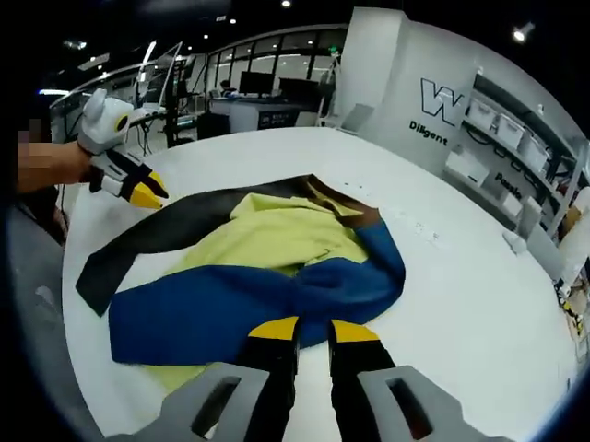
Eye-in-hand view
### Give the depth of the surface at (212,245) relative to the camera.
19.7 centimetres

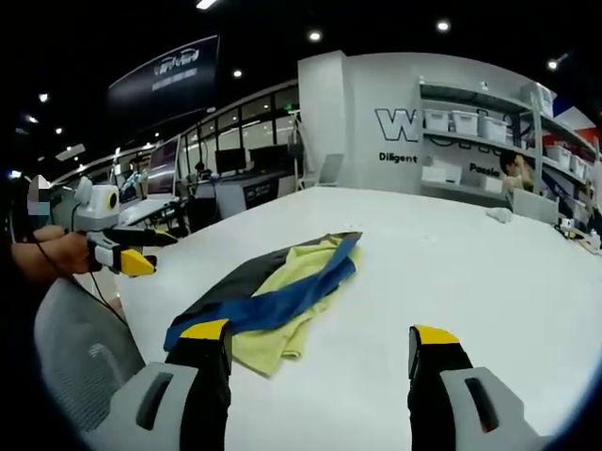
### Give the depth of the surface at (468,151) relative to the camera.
179.3 centimetres

